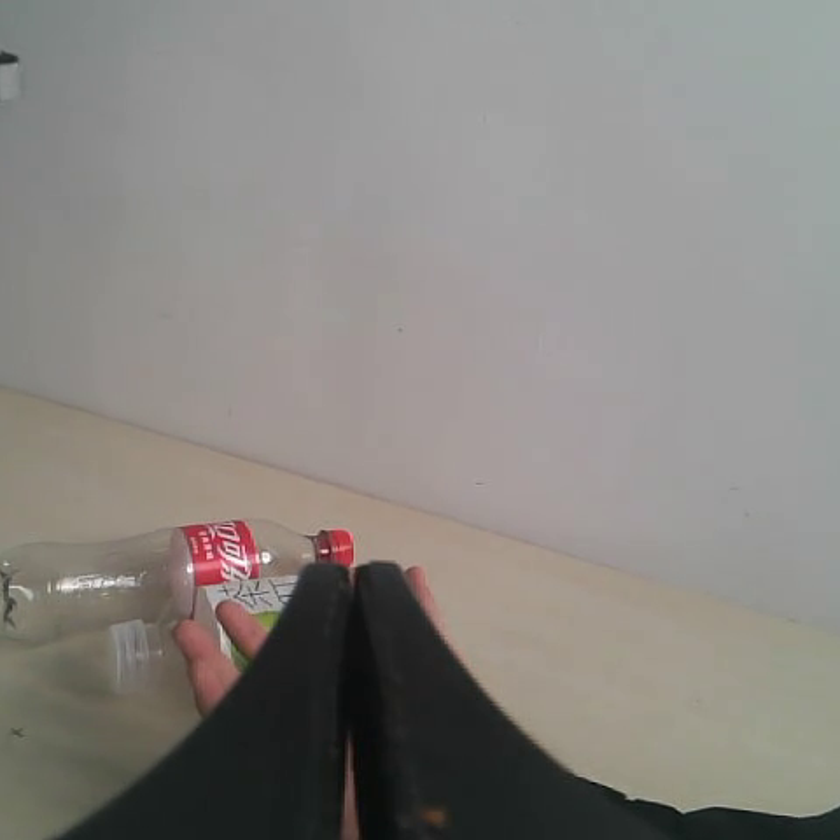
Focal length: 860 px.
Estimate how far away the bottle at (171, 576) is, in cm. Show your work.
Actual size ≈ 23.6 cm
Opposite edges: (3, 596), (352, 555)
Size in the image = sqrt((352 - 3)^2 + (596 - 555)^2) = 351 px
Distance = focal length * actual size / size in the image = 860 * 23.6 / 351 = 57.8 cm
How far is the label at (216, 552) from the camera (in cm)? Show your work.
Actual size ≈ 4.5 cm
Opposite edges: (192, 556), (256, 546)
Size in the image = sqrt((256 - 192)^2 + (556 - 546)^2) = 65 px
Distance = focal length * actual size / size in the image = 860 * 4.5 / 65 = 59.5 cm
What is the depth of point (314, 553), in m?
0.642
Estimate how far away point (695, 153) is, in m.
0.614
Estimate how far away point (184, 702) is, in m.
0.521
